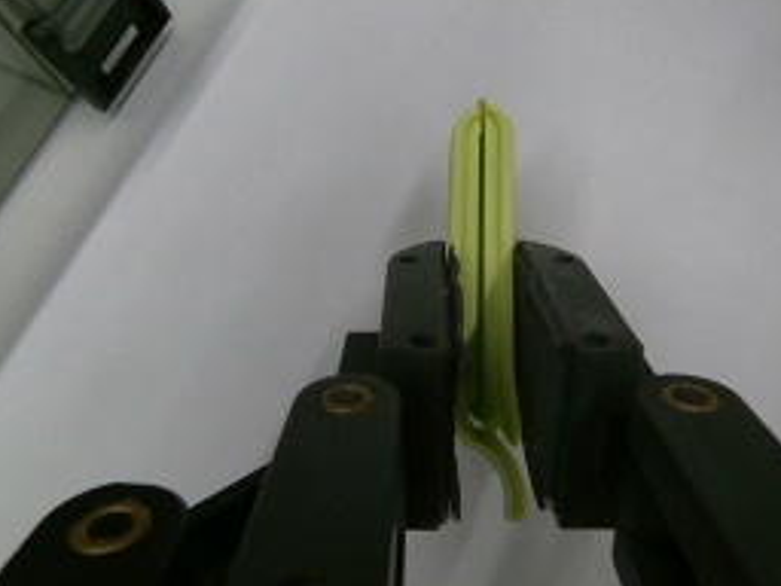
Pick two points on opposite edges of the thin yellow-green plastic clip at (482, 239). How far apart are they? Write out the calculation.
Physical size ≈ 5.1 cm
Endpoints: (478, 108), (491, 462)
Size in the image = √((491 − 478)² + (462 − 108)²) = 354 px
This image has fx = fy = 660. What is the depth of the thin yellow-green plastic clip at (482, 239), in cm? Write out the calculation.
Distance from the camera = focal length × physical size / size in the image = 660 × 5.1 / 354 = 9.5 cm
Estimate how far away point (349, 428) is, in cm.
6.8
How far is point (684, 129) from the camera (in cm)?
14.1
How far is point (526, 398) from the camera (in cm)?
9.1
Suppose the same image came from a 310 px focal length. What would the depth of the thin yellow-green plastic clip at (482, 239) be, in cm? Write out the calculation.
Distance from the camera = focal length × physical size / size in the image = 310 × 5.1 / 354 = 4.5 cm
